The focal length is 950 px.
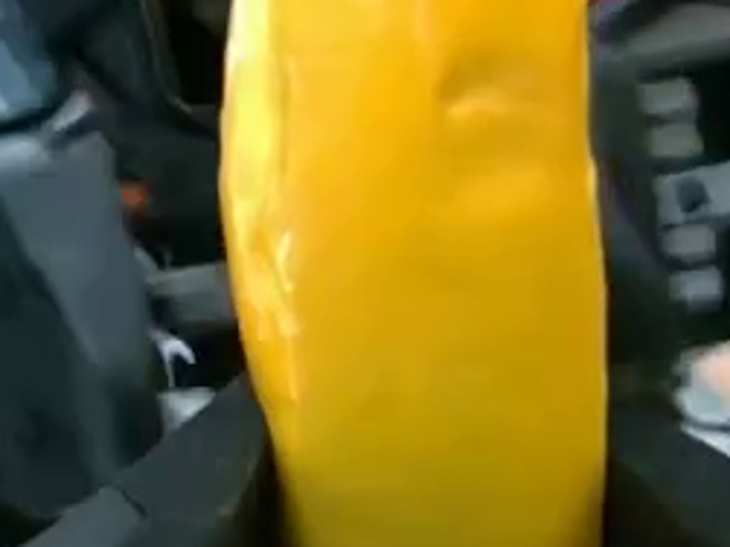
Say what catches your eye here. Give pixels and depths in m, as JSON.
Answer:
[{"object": "yellow banana", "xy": [423, 181], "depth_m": 0.073}]

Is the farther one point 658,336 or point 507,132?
point 658,336

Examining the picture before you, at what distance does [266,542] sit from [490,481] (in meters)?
0.02

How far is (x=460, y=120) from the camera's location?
72 millimetres

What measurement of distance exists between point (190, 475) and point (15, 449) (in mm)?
88

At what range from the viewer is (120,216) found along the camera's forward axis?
0.15 m

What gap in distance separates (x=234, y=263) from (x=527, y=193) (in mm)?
27

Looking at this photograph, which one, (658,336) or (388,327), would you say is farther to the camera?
(658,336)

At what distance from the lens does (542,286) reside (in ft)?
0.25

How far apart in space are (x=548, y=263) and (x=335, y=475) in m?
0.03

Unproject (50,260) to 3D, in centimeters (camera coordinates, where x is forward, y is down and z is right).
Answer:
(14.3, -0.2, -4.9)

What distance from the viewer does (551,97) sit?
73 mm

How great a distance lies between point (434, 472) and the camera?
0.259 ft

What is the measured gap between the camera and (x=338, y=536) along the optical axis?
8.1cm

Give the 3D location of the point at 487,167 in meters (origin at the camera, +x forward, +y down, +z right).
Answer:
(0.073, -0.008, 0.009)

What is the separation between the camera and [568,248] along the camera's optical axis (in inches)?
2.98

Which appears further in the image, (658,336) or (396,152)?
(658,336)

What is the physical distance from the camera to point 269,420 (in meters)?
0.08
